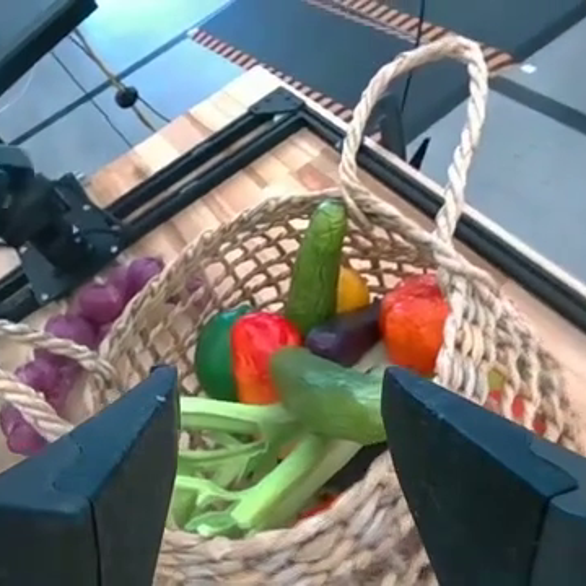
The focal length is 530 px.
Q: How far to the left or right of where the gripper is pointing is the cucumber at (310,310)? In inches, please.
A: 1.8 to the right
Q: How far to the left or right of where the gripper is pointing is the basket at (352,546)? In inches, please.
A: 1.6 to the right
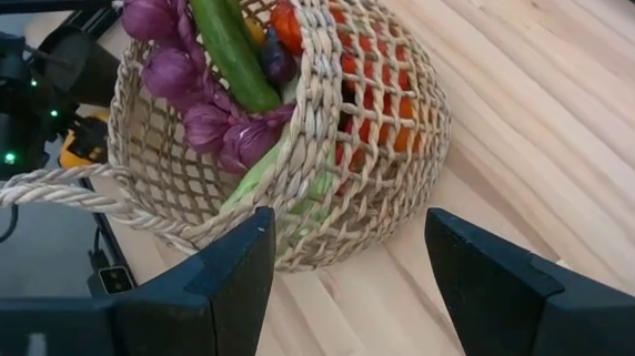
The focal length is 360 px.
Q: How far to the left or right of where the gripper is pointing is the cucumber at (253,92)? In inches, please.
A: 3.0 to the left
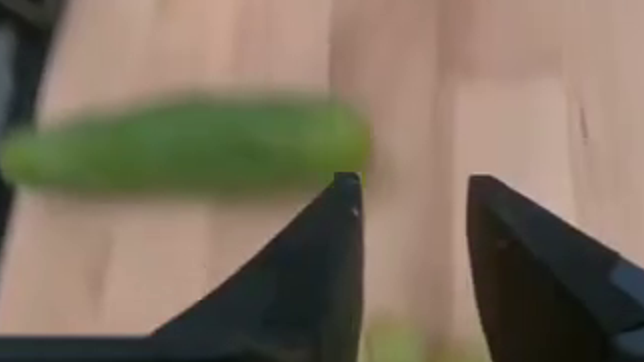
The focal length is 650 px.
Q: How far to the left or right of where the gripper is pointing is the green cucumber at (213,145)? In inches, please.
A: 2.5 to the left
